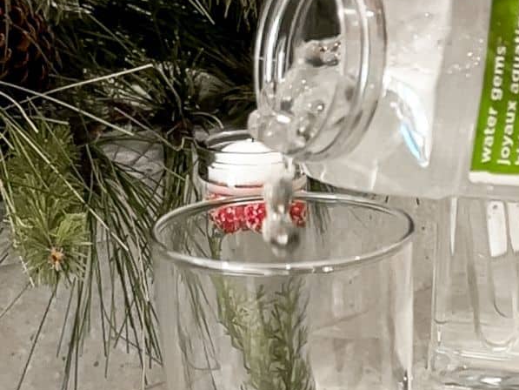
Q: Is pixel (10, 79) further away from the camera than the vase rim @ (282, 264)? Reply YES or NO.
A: YES
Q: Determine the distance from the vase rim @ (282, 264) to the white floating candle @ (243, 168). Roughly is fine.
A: around 202 mm
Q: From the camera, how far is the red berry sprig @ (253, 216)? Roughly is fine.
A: around 739 mm
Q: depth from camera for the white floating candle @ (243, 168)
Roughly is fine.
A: around 856 mm
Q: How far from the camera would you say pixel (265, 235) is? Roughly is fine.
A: around 741 mm
